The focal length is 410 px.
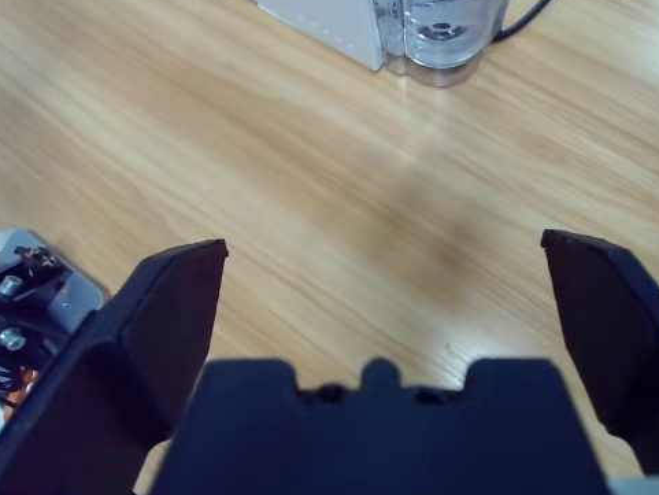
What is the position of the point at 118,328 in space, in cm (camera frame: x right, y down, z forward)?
(-3.7, 1.4, 7.6)

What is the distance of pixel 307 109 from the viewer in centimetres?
34.3

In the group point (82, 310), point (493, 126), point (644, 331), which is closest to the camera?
point (644, 331)

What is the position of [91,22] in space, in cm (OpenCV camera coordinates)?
(-21.9, -20.7, 40.8)

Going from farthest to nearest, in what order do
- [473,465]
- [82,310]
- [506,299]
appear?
[82,310] > [506,299] > [473,465]

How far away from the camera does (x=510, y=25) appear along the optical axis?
1.025ft

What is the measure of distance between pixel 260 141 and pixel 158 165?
92 mm

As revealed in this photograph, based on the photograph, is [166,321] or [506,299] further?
[506,299]

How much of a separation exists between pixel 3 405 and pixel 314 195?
0.32 meters

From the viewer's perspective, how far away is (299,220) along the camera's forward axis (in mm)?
329

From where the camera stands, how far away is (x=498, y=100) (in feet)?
1.00

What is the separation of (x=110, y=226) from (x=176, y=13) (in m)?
0.20

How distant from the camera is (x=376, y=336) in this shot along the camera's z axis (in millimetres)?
300

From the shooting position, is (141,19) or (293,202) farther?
(141,19)

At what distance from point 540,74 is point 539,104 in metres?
0.03

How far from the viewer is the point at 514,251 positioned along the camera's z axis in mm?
285

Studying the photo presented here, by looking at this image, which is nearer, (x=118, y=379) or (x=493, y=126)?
(x=118, y=379)

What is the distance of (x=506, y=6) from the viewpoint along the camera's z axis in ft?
0.98

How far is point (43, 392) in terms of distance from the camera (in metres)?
0.07

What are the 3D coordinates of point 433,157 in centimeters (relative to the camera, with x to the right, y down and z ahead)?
(8.1, -7.0, 31.1)

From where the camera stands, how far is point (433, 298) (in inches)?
11.57

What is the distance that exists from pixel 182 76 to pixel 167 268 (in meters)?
0.33

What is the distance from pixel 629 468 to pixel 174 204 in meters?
0.38
